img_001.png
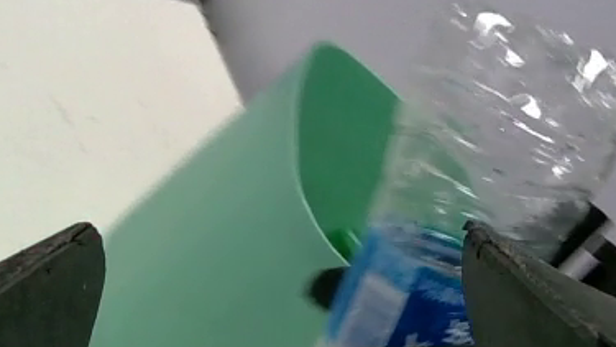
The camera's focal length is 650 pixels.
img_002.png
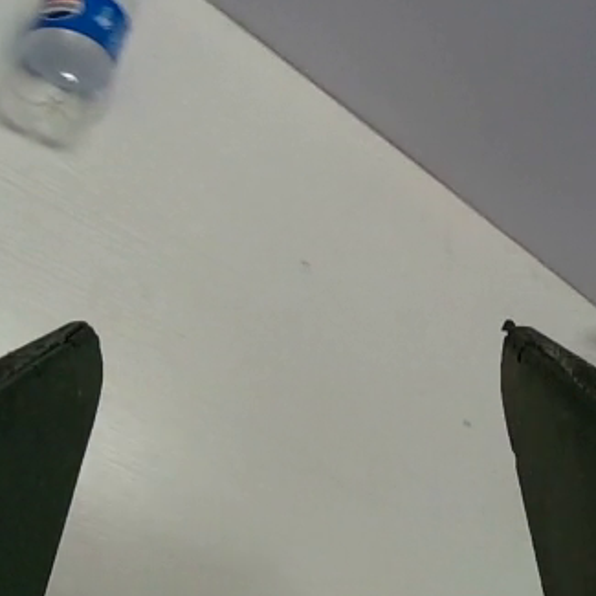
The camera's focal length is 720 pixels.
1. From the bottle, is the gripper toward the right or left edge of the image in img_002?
Right.
